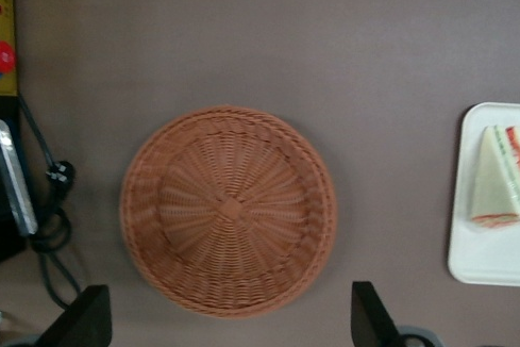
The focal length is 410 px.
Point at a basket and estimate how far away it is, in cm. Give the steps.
Position in the image: (228, 198)
Edges: (120, 212), (336, 212)
Apparent size = 336 - 120 = 216 px
Real size ≈ 29.3 cm
Depth = focal length * real size / apparent size = 410 * 29.3 / 216 = 55.6 cm
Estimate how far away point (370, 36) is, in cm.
58.1
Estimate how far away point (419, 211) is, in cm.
60.7
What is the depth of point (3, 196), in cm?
55.9
